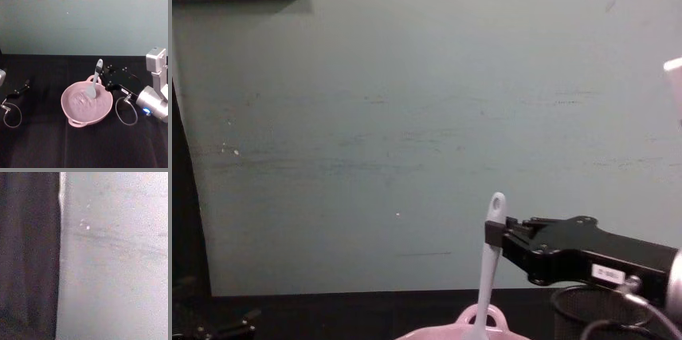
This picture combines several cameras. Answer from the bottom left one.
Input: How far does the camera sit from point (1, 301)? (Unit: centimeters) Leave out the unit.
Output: 90.3
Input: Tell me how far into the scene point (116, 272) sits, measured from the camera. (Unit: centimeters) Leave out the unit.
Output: 82.8
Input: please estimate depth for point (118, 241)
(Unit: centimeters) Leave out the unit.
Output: 81.2
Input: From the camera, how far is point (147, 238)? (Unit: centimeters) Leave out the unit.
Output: 76.1
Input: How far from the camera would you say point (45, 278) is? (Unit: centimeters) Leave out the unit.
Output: 90.4
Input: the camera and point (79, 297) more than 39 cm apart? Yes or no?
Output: Yes
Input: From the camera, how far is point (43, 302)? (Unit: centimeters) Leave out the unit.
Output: 91.9
